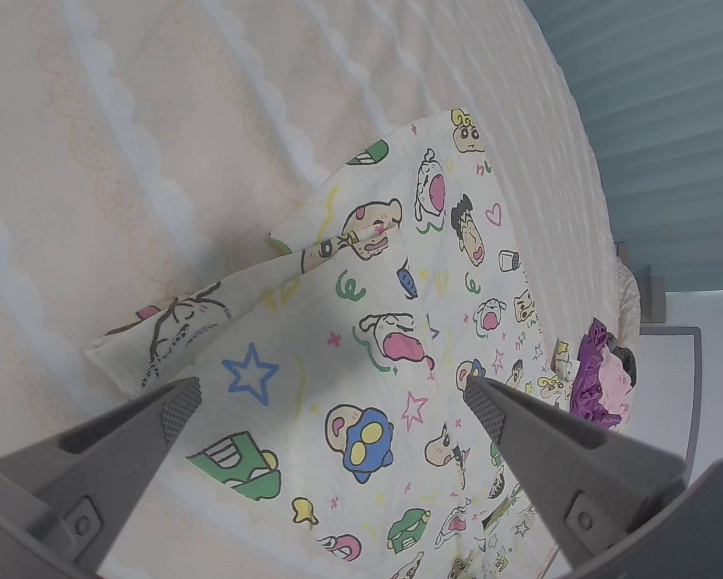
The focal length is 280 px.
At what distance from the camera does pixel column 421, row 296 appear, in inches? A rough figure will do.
Maybe 8 inches.
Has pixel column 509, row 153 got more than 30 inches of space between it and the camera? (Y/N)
N.
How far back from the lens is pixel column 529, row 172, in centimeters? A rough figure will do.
Looks like 35 centimeters.
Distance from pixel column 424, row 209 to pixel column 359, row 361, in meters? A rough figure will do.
Estimated: 0.12 meters.
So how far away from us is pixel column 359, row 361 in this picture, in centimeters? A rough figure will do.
That's 16 centimeters.
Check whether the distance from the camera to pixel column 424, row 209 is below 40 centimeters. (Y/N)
Y.
